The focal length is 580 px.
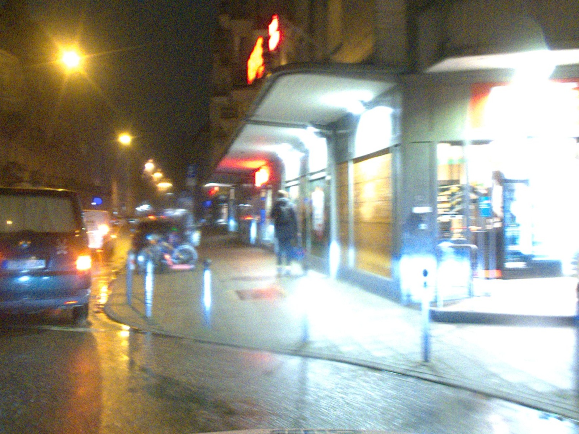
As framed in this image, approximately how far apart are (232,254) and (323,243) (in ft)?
30.0

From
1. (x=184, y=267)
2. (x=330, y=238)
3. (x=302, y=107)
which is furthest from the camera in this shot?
(x=184, y=267)

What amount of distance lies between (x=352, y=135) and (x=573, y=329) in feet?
19.3

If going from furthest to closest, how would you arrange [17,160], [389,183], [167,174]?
[17,160]
[167,174]
[389,183]

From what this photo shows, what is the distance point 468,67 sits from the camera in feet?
28.7

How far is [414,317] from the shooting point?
8679 mm

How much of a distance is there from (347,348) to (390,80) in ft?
14.2

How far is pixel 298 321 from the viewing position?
326 inches

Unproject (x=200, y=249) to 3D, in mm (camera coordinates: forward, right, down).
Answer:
(17574, -2678, 922)

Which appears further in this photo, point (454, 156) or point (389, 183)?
point (389, 183)

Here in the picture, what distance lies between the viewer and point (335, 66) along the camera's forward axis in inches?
353

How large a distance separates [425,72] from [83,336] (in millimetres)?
6249

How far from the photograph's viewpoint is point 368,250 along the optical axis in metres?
11.1

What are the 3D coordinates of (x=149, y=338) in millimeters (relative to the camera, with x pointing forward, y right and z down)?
(8070, -1935, 1601)

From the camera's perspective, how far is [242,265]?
1809 cm

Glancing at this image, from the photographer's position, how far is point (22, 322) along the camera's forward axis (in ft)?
25.2

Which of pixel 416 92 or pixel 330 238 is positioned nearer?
pixel 416 92

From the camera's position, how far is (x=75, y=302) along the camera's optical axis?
7971 millimetres

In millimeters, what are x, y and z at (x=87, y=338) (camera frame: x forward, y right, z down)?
(7864, -2720, 1558)

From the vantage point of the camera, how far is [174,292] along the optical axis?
12.1 metres

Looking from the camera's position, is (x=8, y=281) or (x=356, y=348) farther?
(x=8, y=281)

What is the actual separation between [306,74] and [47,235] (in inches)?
174

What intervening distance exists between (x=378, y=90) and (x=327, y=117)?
9.25ft
